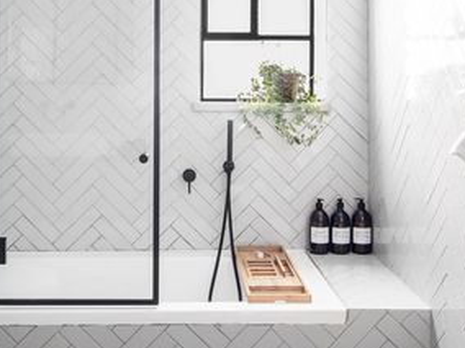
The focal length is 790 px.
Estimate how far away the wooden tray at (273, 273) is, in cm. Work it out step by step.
Endpoints: (242, 290), (308, 290)
Actual span ≈ 25.8 cm
Span in pixels = 308 − 242 = 66 px
Depth = focal length × actual span ÷ span in pixels = 790 × 25.8 ÷ 66 = 308.8 cm
